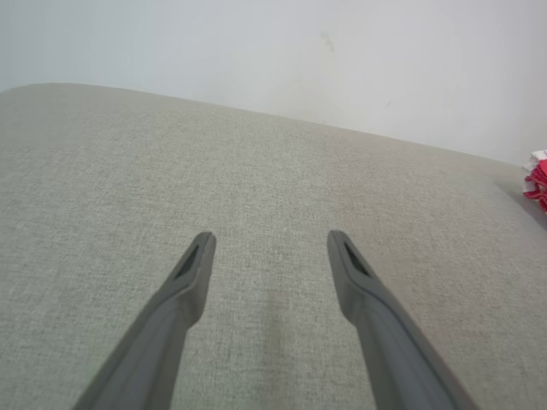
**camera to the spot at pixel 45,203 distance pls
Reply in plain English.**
6.8 inches from the camera.

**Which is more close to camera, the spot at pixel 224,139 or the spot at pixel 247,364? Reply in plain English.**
The spot at pixel 247,364 is closest.

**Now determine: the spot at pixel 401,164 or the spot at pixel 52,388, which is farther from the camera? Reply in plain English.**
It's the spot at pixel 401,164.

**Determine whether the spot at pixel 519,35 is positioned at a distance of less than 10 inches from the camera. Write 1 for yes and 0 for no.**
0

